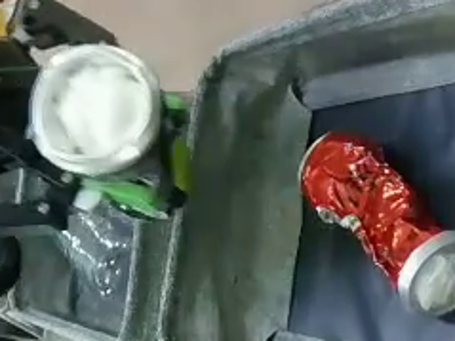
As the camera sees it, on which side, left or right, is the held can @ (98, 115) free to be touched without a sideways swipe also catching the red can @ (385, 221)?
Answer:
Left.
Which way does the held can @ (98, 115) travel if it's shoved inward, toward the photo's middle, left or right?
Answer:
Right.
